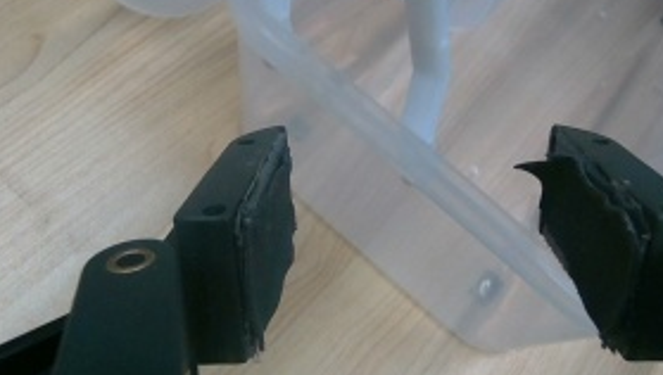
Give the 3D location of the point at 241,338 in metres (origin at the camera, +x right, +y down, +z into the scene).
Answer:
(-0.014, 0.024, 0.083)

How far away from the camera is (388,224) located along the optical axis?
206 mm

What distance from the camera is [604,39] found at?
31.7 cm

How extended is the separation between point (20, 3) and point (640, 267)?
0.287 metres

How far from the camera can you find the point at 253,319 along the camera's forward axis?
83 mm

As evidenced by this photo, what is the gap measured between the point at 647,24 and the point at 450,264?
26.1cm

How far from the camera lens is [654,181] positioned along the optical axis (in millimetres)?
81

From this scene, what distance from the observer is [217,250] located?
79 mm

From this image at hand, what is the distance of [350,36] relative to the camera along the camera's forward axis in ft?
0.926

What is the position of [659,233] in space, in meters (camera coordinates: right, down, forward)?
(0.048, 0.007, 0.071)

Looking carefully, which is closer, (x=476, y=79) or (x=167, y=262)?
(x=167, y=262)

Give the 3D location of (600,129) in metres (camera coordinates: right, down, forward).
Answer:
(0.158, -0.034, 0.288)

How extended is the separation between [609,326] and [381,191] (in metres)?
0.115

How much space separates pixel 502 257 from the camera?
141 millimetres

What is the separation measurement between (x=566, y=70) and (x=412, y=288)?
0.576 ft

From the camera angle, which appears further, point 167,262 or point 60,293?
point 60,293

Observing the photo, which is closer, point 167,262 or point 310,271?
point 167,262

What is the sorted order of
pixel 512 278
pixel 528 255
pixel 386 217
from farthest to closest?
pixel 386 217
pixel 512 278
pixel 528 255

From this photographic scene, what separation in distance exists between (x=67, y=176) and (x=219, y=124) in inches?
2.66

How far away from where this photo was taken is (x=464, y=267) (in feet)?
0.608

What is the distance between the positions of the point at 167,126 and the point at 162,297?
191 mm

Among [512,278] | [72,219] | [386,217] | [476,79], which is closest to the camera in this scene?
[512,278]

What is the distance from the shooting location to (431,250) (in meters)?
0.196
